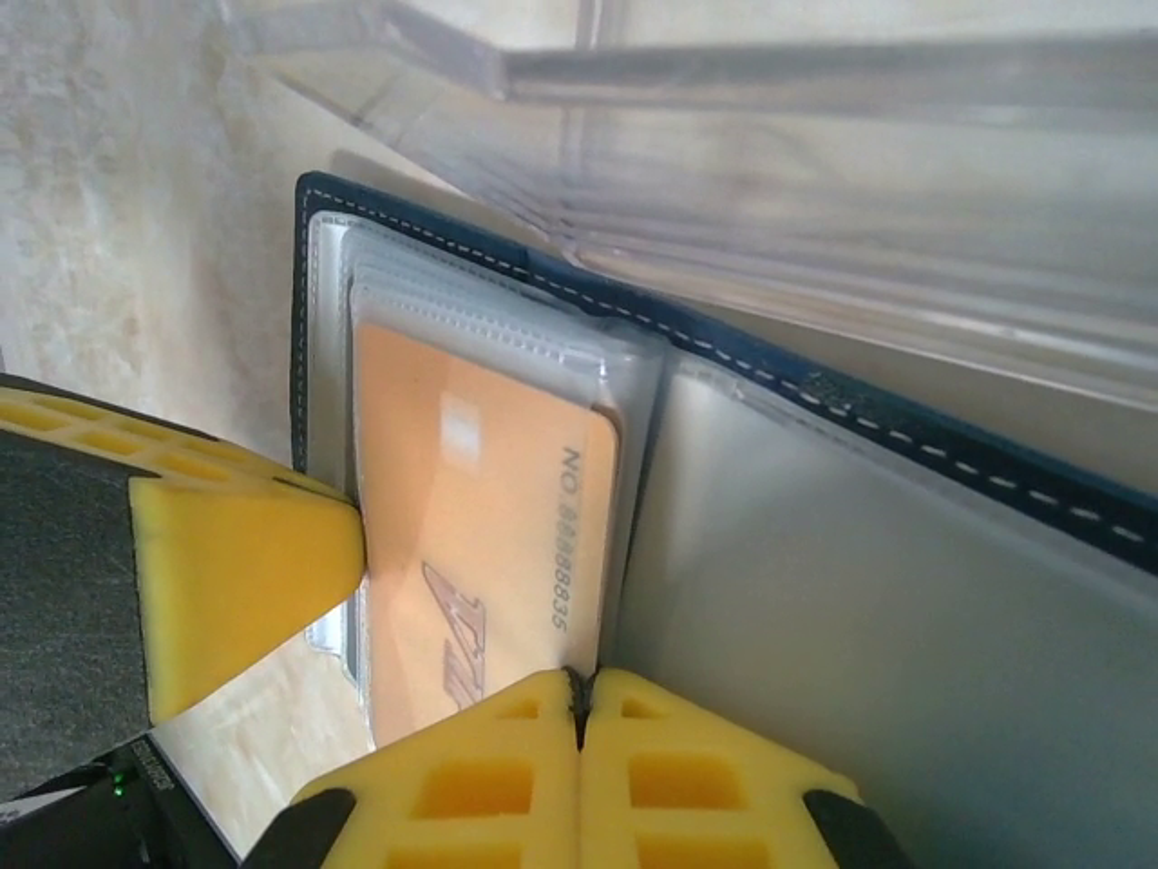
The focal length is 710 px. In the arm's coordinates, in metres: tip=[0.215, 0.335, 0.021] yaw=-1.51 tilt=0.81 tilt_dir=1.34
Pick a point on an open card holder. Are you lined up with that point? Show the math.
Open card holder: pixel (871, 426)
Going straight down, the gripper lands at: (640, 676)
Error right in the image ≈ 0.030 m
Error up in the image ≈ 0.041 m
Image right, in the arm's axes = (cos(yaw), sin(yaw)) = (cos(-1.51), sin(-1.51)) = (0.061, -0.998)
Image up, in the arm's axes = (-sin(yaw), cos(yaw)) = (0.998, 0.061)
Move = error right × image right + error up × image up = 0.030 × (0.061, -0.998) + 0.041 × (0.998, 0.061) = (0.043, -0.027) m
Target = tip + move = (0.215, 0.335) + (0.043, -0.027) = (0.258, 0.308) m
Length of the move = √(0.043² + (-0.027)²) = 0.051 m
Lined up (within 0.02 m)? 0.051 ≥ 0.02, so no
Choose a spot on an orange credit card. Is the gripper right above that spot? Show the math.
Orange credit card: pixel (489, 525)
Going straight down, the gripper lands at: (640, 676)
Error right in the image ≈ -0.017 m
Error up in the image ≈ 0.022 m
Image right, in the arm's axes = (cos(yaw), sin(yaw)) = (cos(-1.51), sin(-1.51)) = (0.061, -0.998)
Image up, in the arm's axes = (-sin(yaw), cos(yaw)) = (0.998, 0.061)
Move = error right × image right + error up × image up = -0.017 × (0.061, -0.998) + 0.022 × (0.998, 0.061) = (0.021, 0.018) m
Target = tip + move = (0.215, 0.335) + (0.021, 0.018) = (0.236, 0.353) m
Length of the move = √(0.021² + 0.018²) = 0.028 m
Lined up (within 0.02 m)? 0.028 ≥ 0.02, so no
